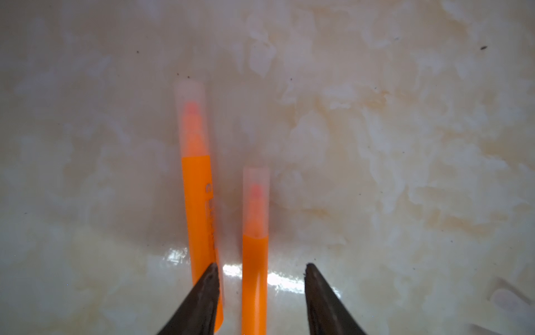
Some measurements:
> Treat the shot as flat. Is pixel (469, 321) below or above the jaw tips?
below
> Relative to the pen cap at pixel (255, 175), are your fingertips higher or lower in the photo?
lower
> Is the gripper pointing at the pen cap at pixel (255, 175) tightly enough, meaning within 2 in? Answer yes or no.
yes
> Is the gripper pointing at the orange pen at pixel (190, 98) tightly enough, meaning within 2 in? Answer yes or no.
no
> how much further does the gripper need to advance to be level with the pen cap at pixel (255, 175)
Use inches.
1.4 in
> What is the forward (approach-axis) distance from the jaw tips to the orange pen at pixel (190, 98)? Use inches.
1.9 in
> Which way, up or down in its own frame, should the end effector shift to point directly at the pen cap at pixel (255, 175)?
up
